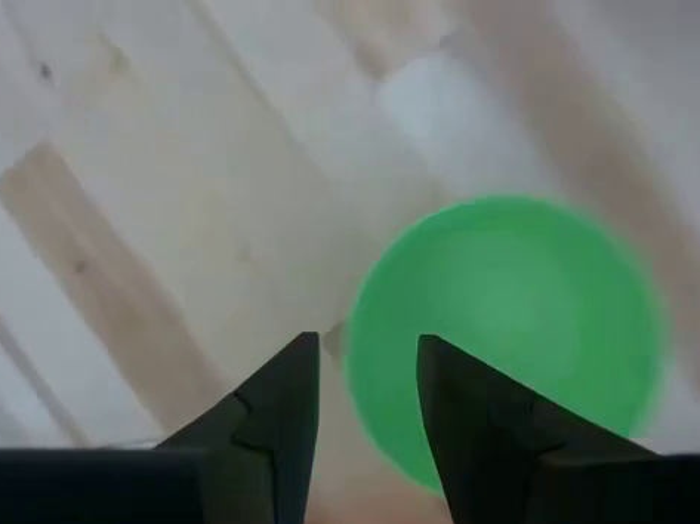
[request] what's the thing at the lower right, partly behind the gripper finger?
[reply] a round green bowl or plate
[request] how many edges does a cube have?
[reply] 12 edges
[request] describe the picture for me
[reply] A wrist or gripper camera looks down past two black gripper fingers at a round green bowl or plate on a pale wood surface.
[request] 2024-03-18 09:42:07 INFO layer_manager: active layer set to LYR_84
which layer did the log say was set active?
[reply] The active layer was set to LYR_84.
[request] Which direction and how far sideways to align the fingertips with the green bowl at (506, 341) in mm? No need to be exact. Use signs: + is left.
[reply] -68
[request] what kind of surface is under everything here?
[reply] It's a light wooden surface with some darker brown strips.
[request] I need the approach-axis distance from the fingertips to the green bowl at (506, 341). Use mm. No need to be exact.
[reply] 88
